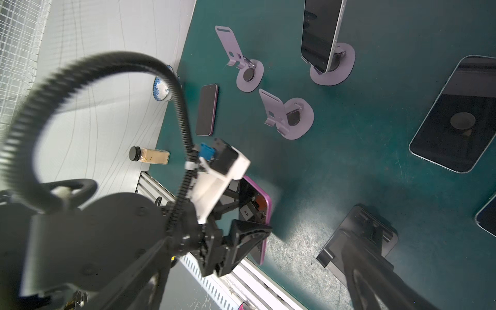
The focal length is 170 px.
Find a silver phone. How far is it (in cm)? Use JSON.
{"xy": [323, 17], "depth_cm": 25.3}
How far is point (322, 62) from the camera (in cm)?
29.9
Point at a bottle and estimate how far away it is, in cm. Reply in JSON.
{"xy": [140, 154], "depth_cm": 53.6}
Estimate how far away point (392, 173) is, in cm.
28.0
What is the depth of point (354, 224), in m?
0.292
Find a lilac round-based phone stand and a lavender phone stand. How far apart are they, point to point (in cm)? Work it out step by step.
Lilac round-based phone stand: at (328, 79), depth ≈ 35.6 cm
Lavender phone stand: at (292, 115), depth ≈ 37.8 cm
Difference in the image plane ≈ 9.5 cm
Depth difference = 37.8 - 35.6 = 2.2 cm
Total distance = sqrt(difference in the image plane^2 + depth difference^2) = sqrt(9.5^2 + 2.2^2) = 9.8 cm
